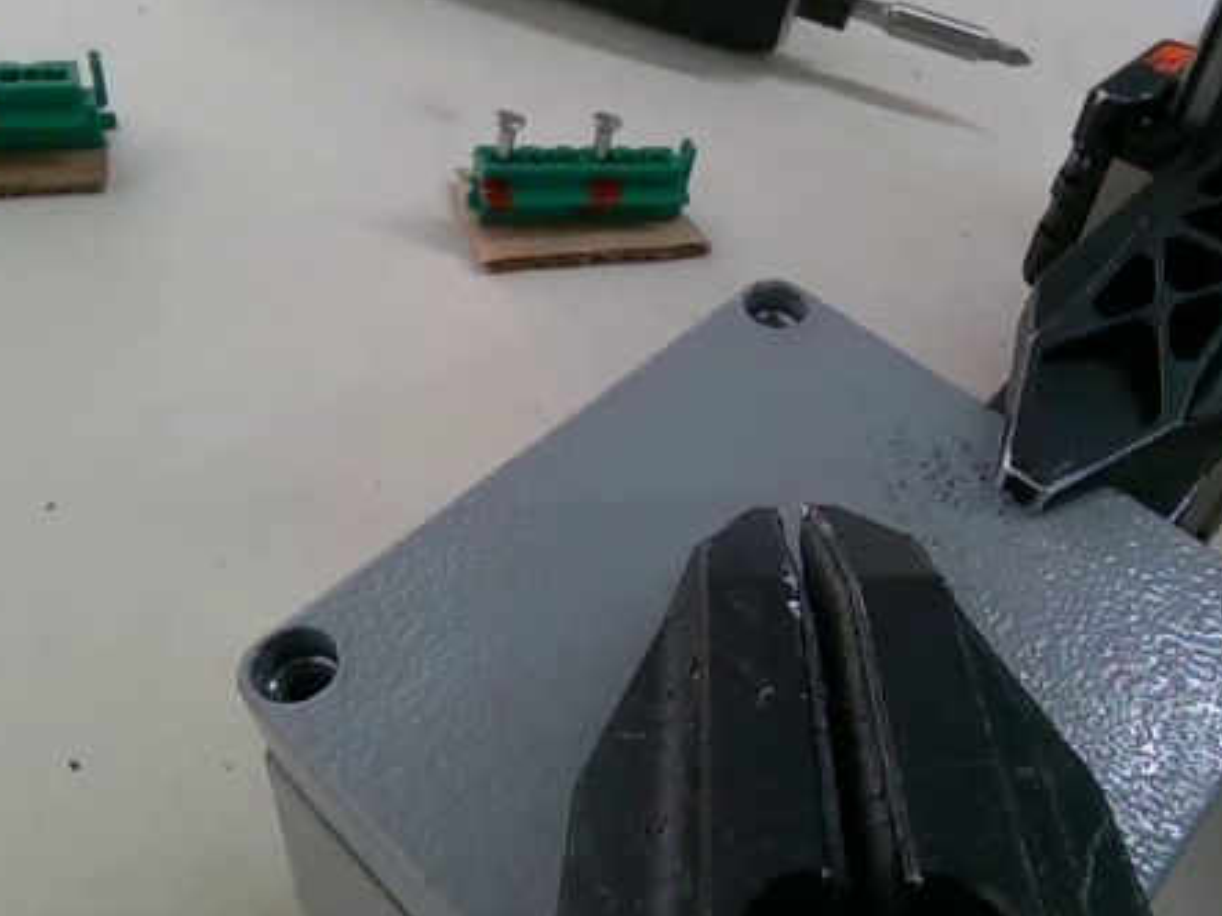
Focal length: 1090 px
Prompt: how long is the small green terminal block at 533,183 actually, not in the image
No need to be exact. Reply in plain English.
Response: Taking its longest dimension, the small green terminal block at 533,183 measures about 46 mm.

Prompt: What's the grasp width for the small green terminal block at 533,183? No need to be exact. Reply in plain English.
Response: The width of the small green terminal block at 533,183 is 15 mm.

